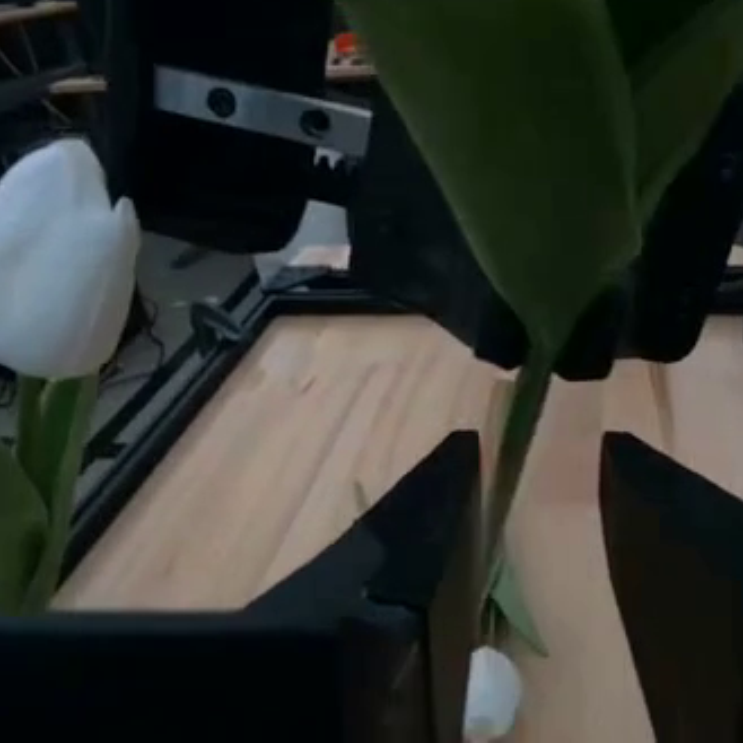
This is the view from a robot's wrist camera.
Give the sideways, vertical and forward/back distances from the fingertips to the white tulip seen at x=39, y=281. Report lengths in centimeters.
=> Using the gripper's own axes, the move from the fingertips to the white tulip seen at x=39, y=281 is 9.6 centimetres to the left, 1.9 centimetres up and 4.0 centimetres forward.
